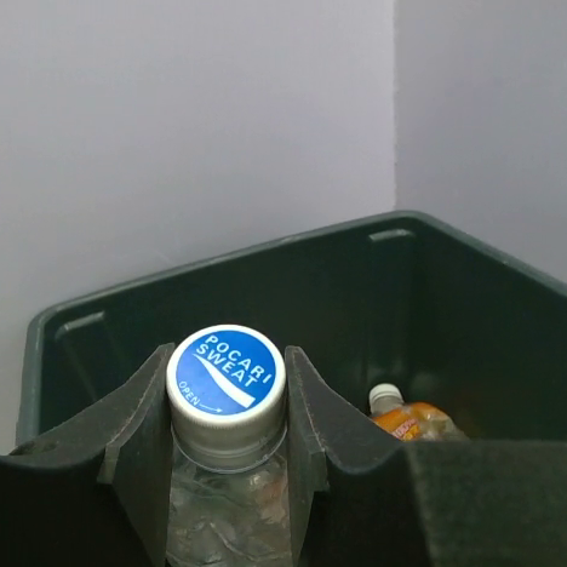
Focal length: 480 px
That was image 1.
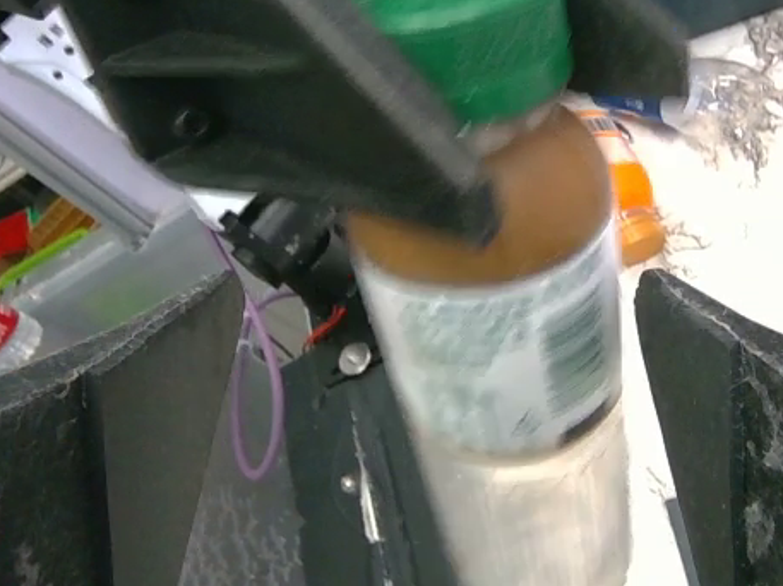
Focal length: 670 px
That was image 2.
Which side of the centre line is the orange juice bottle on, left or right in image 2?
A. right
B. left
A
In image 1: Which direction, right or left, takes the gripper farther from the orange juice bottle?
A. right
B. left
B
